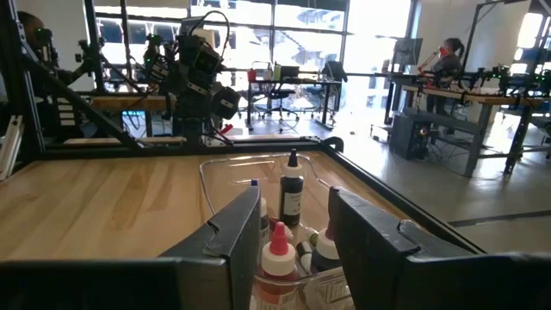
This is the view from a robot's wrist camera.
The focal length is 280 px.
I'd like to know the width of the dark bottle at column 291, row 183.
roughly 0.032m
